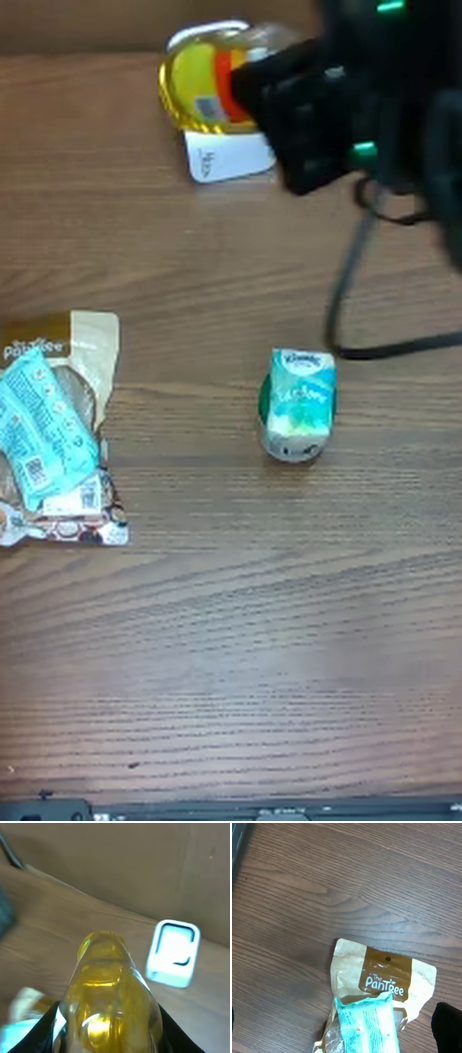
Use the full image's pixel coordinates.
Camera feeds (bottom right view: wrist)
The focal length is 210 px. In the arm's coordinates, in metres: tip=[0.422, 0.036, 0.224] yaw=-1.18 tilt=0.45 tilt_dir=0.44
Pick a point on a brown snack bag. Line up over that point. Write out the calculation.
Brown snack bag: at (383, 976)
Going straight down, the gripper lands at: (332, 962)
Error right in the picture ≈ 0.070 m
Error up in the picture ≈ -0.018 m
Picture right, in the arm's axes = (cos(yaw), sin(yaw)) = (cos(-1.18), sin(-1.18)) = (0.381, -0.925)
Picture up, in the arm's axes = (-sin(yaw), cos(yaw)) = (0.925, 0.381)
Move = error right × picture right + error up × picture up = 0.070 × (0.381, -0.925) + (-0.018) × (0.925, 0.381) = (0.010, -0.072) m
New position = tip + move = (0.422, 0.036) + (0.010, -0.072) = (0.432, -0.036) m
Distance to move = √(0.010² + (-0.072)²) = 0.073 m
Lined up before moving (within 0.02 m)? 0.073 ≥ 0.02, so no
